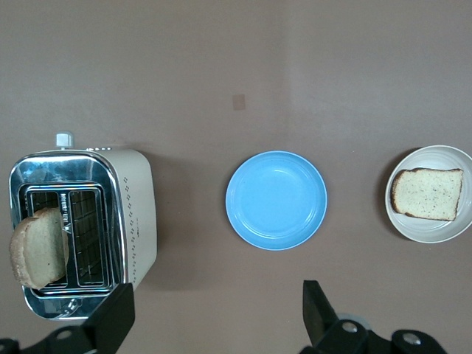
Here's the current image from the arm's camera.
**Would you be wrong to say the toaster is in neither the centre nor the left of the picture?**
yes

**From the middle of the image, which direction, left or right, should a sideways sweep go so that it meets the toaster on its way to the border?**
left

